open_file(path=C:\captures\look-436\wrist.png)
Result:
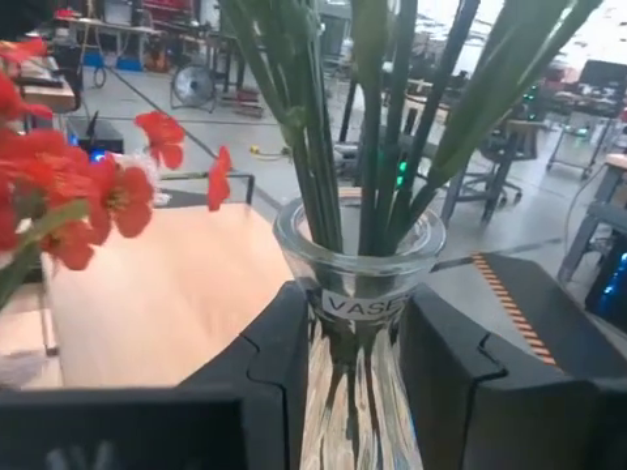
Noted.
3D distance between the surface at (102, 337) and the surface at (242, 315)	3.1 inches
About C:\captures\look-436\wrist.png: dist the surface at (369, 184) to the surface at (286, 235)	0.8 inches
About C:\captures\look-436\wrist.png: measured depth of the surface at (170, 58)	178.5 inches
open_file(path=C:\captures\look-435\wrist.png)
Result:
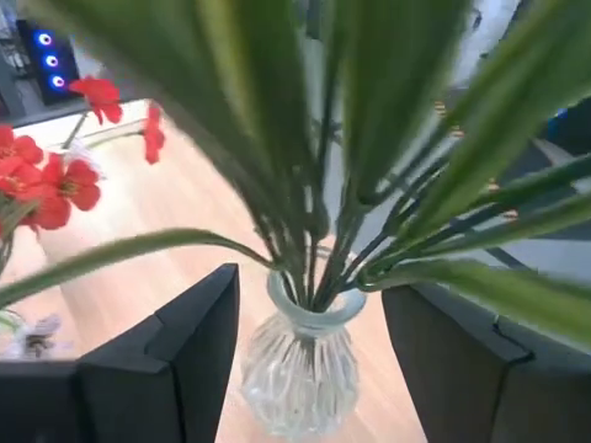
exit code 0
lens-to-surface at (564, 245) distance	77.5 inches
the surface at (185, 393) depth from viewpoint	2.5 inches
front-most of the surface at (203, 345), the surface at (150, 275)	the surface at (203, 345)
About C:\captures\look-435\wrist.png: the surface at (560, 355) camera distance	2.5 inches
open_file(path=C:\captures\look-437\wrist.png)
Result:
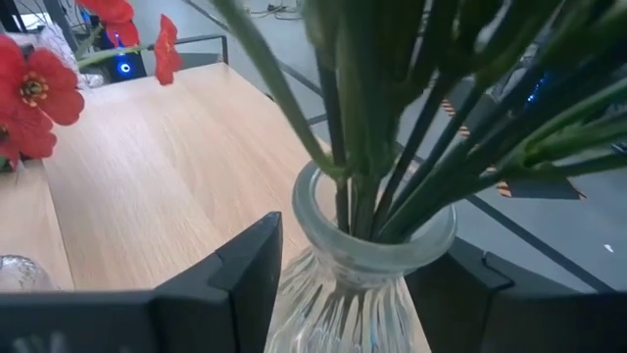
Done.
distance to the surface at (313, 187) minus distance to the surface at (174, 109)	-7.8 inches
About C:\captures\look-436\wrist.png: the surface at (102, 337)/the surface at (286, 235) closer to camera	the surface at (286, 235)
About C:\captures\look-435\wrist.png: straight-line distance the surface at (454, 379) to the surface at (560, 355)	0.7 inches
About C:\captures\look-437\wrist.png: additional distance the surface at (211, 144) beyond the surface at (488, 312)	7.2 inches
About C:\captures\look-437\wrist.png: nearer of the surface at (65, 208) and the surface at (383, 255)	the surface at (383, 255)
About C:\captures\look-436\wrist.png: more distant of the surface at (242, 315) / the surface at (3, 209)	the surface at (242, 315)
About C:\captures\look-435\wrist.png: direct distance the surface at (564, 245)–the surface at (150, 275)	86.4 inches
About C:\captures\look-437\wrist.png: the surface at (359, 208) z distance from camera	2.9 inches
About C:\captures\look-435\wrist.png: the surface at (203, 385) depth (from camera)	3.0 inches
